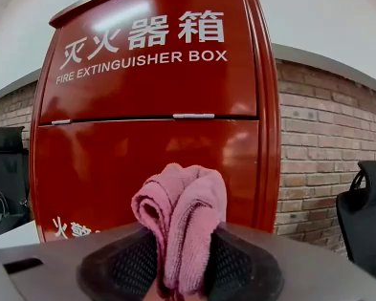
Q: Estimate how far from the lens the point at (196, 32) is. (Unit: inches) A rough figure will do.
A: 5 in
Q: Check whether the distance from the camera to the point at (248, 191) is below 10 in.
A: Yes
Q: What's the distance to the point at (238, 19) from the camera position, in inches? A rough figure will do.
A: 5 in
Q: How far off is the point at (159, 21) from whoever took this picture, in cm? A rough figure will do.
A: 13 cm
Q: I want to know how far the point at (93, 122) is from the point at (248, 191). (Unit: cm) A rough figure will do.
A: 17 cm
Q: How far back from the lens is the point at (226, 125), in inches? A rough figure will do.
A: 5 in
